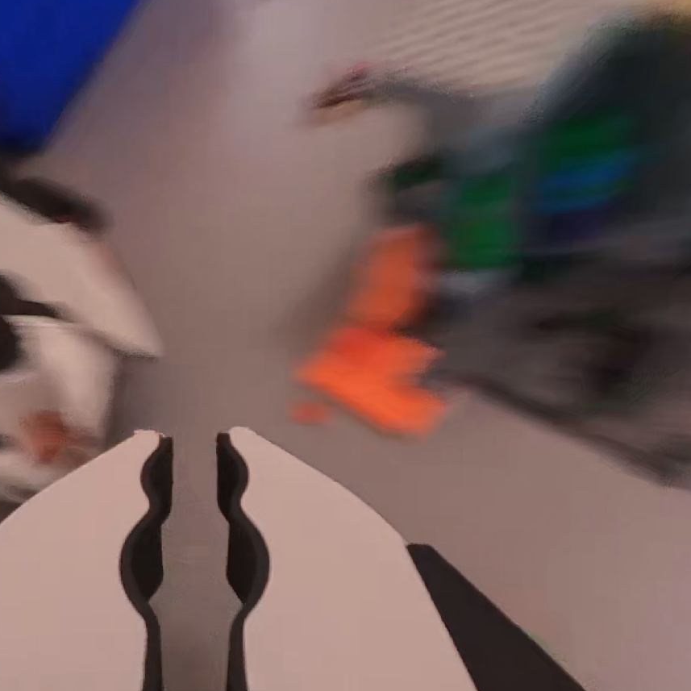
Estimate the distance between the camera and the point at (x=201, y=18). Spell it out.
Answer: forty-six centimetres
Compute the depth of the point at (x=330, y=352) in camera coordinates. Spell it out.
Answer: twenty-seven centimetres
The point at (x=233, y=324) — depth? Spell it out.
Answer: twenty-nine centimetres
From the point at (x=201, y=18), how far is the point at (x=135, y=90)? Spell it out.
Answer: seven centimetres
